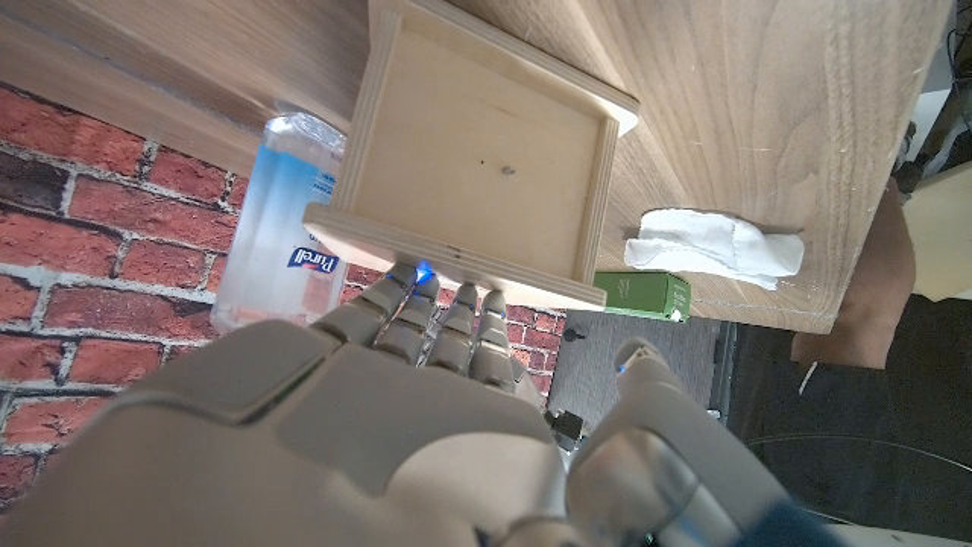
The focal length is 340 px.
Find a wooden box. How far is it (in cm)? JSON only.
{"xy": [471, 189], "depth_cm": 15.3}
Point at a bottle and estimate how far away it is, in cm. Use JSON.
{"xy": [281, 281], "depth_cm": 27.8}
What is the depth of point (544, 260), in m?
0.16
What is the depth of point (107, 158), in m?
0.45
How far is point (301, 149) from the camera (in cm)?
28.7
